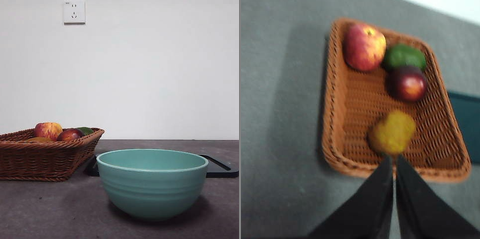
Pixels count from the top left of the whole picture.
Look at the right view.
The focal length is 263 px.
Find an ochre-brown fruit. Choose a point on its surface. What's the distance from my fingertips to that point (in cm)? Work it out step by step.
Where the fingertips would meet: pixel (397, 163), depth ≈ 12.3 cm
Ochre-brown fruit: pixel (391, 132), depth ≈ 34.1 cm
Forward = object depth − fingertip depth = 34.1 − 12.3 = 21.8 cm
Right of the fingertips ≈ -0.5 cm
Down from the fingertips ≈ 1.2 cm
Straight-line distance = √(forward² + right² + down²) = √(21.8² + (-0.5)² + 1.2²) = 21.8 cm
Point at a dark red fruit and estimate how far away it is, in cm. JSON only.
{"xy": [408, 83], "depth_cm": 41.6}
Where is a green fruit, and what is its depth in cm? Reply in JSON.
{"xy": [403, 56], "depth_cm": 45.5}
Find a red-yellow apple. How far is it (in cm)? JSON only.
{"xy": [364, 46], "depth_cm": 41.4}
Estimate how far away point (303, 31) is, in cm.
48.3
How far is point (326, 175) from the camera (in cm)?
32.8
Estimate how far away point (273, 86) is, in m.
0.38
